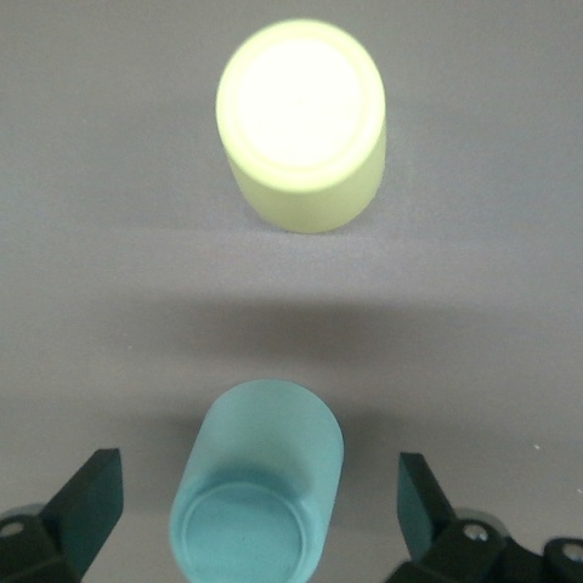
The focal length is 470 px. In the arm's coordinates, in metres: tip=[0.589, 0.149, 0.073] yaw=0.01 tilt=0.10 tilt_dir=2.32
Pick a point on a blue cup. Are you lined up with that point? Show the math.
Blue cup: at (256, 494)
Going straight down, the gripper lands at: (264, 464)
Offset right in the picture ≈ -0.002 m
Offset up in the picture ≈ -0.007 m
Picture right, in the arm's axes = (cos(yaw), sin(yaw)) = (cos(0.01), sin(0.01)) = (1.000, 0.010)
Picture up, in the arm's axes = (-sin(yaw), cos(yaw)) = (-0.010, 1.000)
Move = offset right × picture right + offset up × picture up = -0.002 × (1.000, 0.010) + (-0.007) × (-0.010, 1.000) = (-0.002, -0.007) m
Target = tip + move = (0.589, 0.149) + (-0.002, -0.007) = (0.587, 0.142) m
Length of the move = √((-0.002)² + (-0.007)²) = 0.007 m
Lined up (within 0.02 m)? 0.007 < 0.02, so yes
